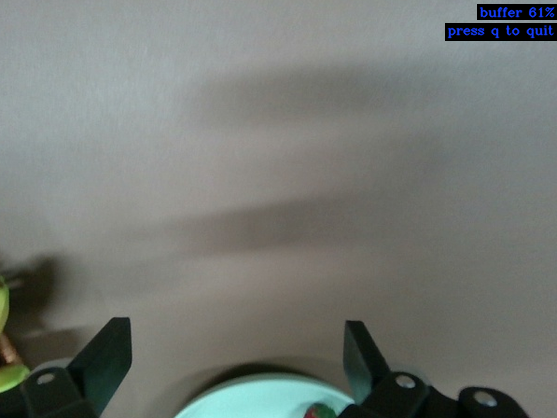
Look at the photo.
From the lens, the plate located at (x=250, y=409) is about 31 cm away.
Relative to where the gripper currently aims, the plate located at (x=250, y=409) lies 0 cm right and 12 cm down.
